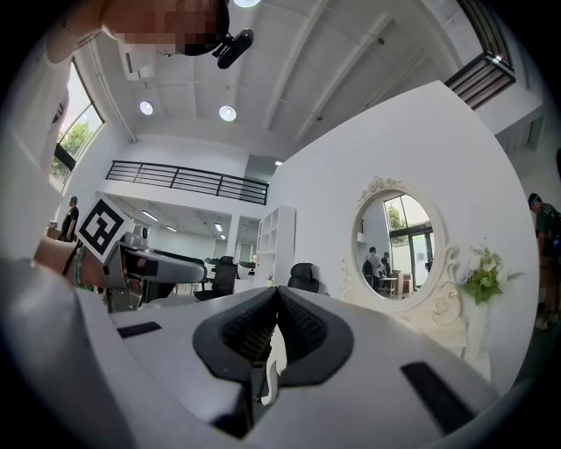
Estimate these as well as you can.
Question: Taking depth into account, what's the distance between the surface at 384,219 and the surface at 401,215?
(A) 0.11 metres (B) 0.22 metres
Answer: (A) 0.11 metres

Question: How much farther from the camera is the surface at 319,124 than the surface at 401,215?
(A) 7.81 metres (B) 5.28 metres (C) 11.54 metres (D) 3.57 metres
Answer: (D) 3.57 metres

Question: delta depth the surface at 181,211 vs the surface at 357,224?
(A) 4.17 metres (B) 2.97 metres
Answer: (B) 2.97 metres

